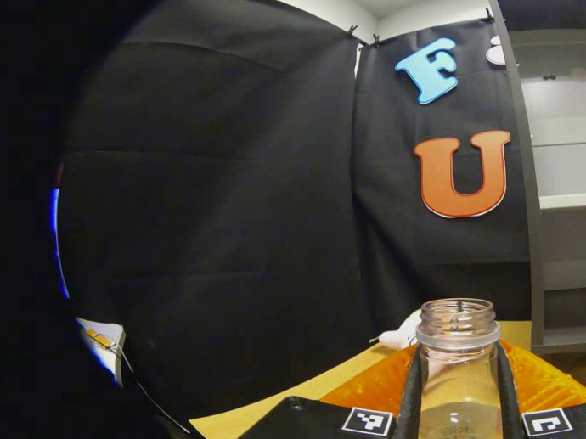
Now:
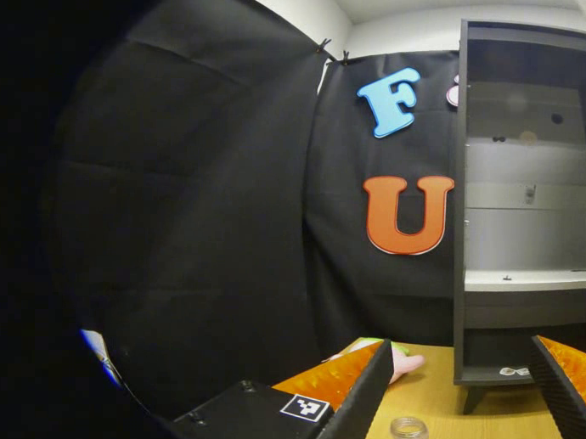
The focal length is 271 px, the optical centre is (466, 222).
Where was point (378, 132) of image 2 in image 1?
[422, 99]
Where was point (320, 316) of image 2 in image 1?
[375, 293]
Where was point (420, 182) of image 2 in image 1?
[474, 139]
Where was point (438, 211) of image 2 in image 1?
[497, 166]
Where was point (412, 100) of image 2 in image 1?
[452, 65]
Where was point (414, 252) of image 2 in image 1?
[477, 213]
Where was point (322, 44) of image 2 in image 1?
[350, 30]
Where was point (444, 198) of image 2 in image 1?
[502, 152]
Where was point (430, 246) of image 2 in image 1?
[493, 204]
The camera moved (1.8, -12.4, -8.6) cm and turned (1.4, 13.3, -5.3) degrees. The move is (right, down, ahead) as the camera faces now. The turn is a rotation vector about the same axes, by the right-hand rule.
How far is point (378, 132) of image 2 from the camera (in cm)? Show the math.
Same point in image 1: (422, 99)
Lens distortion: too large to triangulate
Estimated depth ≈ 91.7 cm
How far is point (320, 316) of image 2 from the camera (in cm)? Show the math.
Same point in image 1: (375, 293)
Lens distortion: too large to triangulate
Estimated depth ≈ 84.5 cm
